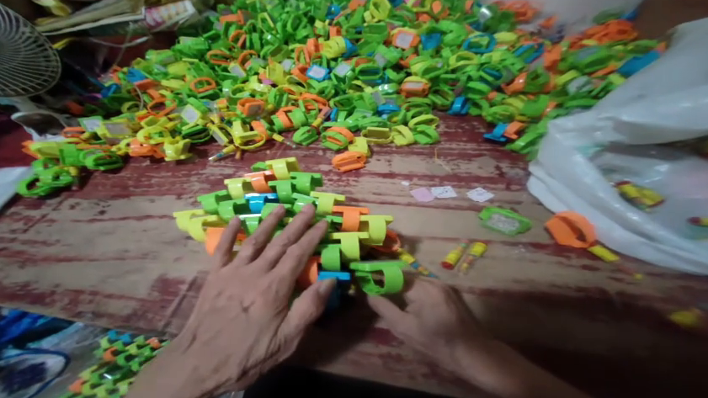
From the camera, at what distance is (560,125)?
39.7 cm

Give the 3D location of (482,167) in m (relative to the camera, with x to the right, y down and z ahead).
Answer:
(0.212, -0.072, 0.474)

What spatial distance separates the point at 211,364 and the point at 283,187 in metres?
0.189

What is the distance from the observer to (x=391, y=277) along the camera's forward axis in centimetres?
20.3

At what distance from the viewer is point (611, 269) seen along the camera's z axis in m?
0.345

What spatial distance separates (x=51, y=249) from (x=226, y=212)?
334 mm

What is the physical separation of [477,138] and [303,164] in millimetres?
339

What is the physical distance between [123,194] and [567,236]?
2.161ft

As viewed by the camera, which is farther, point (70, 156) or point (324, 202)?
point (70, 156)

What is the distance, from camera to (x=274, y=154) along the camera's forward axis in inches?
19.60

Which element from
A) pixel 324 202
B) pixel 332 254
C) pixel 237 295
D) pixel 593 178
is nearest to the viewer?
pixel 237 295

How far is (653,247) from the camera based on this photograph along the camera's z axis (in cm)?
34.5

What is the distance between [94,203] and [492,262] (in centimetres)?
60.6

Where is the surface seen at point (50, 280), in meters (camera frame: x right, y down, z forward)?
(-0.392, 0.140, 0.298)

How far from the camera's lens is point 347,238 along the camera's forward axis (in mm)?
230

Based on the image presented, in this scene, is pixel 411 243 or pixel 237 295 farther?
pixel 411 243

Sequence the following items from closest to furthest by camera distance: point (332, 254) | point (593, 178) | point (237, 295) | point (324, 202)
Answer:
point (237, 295)
point (332, 254)
point (324, 202)
point (593, 178)

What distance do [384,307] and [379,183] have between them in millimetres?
255

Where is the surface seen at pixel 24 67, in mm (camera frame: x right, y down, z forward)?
(-600, -318, 408)

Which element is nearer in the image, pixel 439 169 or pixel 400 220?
pixel 400 220

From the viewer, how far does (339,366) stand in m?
0.250

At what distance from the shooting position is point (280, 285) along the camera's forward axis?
17.6 centimetres

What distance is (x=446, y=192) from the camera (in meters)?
0.428
